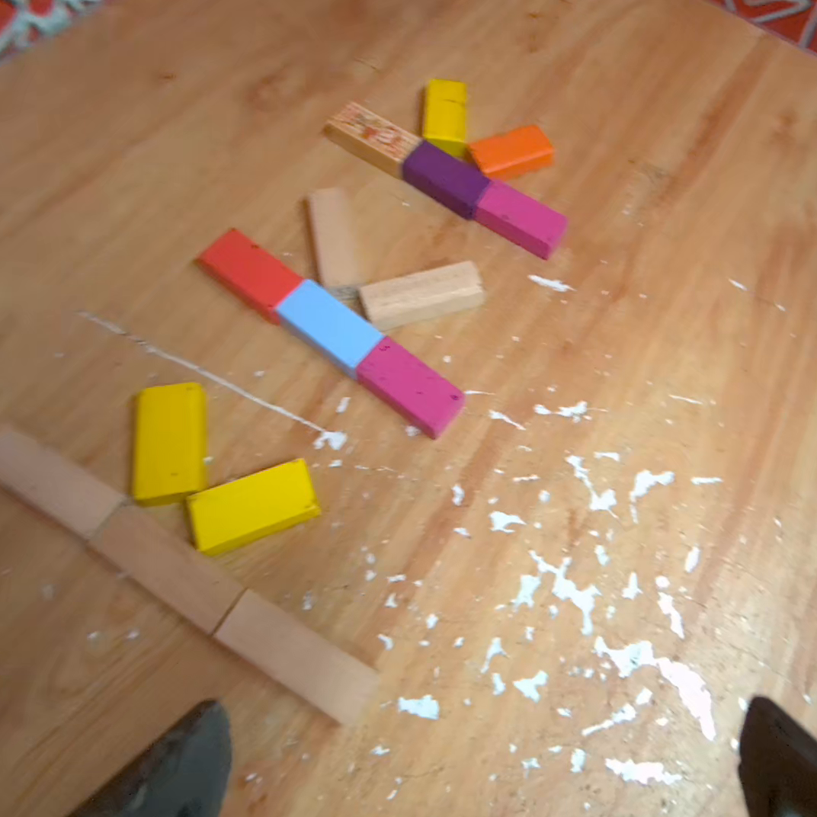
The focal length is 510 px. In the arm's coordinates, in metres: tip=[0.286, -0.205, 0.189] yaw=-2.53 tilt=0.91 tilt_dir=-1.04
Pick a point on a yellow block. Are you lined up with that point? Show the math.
Yellow block: pixel (253, 505)
Spot straight below the gripper: (450, 701)
Error right in the image ≈ -0.103 m
Error up in the image ≈ 0.086 m
Image right, in the arm's axes = (cos(yaw), sin(yaw)) = (cos(-2.53), sin(-2.53)) = (-0.819, -0.574)
Image up, in the arm's axes = (-sin(yaw), cos(yaw)) = (0.574, -0.819)
Move = error right * image right + error up * image up = -0.103 * (-0.819, -0.574) + 0.086 * (0.574, -0.819) = (0.134, -0.011) m
Goal = tip + move = (0.286, -0.205) + (0.134, -0.011) = (0.420, -0.216) m
Length of the move = sqrt(0.134^2 + (-0.011)^2) = 0.134 m
Lined up (within 0.02 m)? 0.134 >= 0.02, so no
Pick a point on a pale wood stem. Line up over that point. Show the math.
Pale wood stem: pixel (171, 563)
Spot straight below the gripper: (450, 701)
Error right in the image ≈ -0.137 m
Error up in the image ≈ 0.058 m
Image right, in the arm's axes = (cos(yaw), sin(yaw)) = (cos(-2.53), sin(-2.53)) = (-0.819, -0.574)
Image up, in the arm's axes = (-sin(yaw), cos(yaw)) = (0.574, -0.819)
Move = error right * image right + error up * image up = -0.137 * (-0.819, -0.574) + 0.058 * (0.574, -0.819) = (0.145, 0.031) m
Goal = tip + move = (0.286, -0.205) + (0.145, 0.031) = (0.431, -0.174) m
Length of the move = sqrt(0.145^2 + 0.031^2) = 0.148 m
Already lined up (within 0.02 m)? 0.148 >= 0.02, so no
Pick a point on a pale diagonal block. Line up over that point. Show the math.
Pale diagonal block: pixel (334, 236)
Spot straight below the gripper: (450, 701)
Error right in the image ≈ -0.081 m
Error up in the image ≈ 0.255 m
Image right, in the arm's axes = (cos(yaw), sin(yaw)) = (cos(-2.53), sin(-2.53)) = (-0.819, -0.574)
Image up, in the arm's axes = (-sin(yaw), cos(yaw)) = (0.574, -0.819)
Move = error right * image right + error up * image up = -0.081 * (-0.819, -0.574) + 0.255 * (0.574, -0.819) = (0.213, -0.162) m
Goal = tip + move = (0.286, -0.205) + (0.213, -0.162) = (0.499, -0.367) m
Length of the move = sqrt(0.213^2 + (-0.162)^2) = 0.268 m
Already lined up (within 0.02 m)? 0.268 >= 0.02, so no
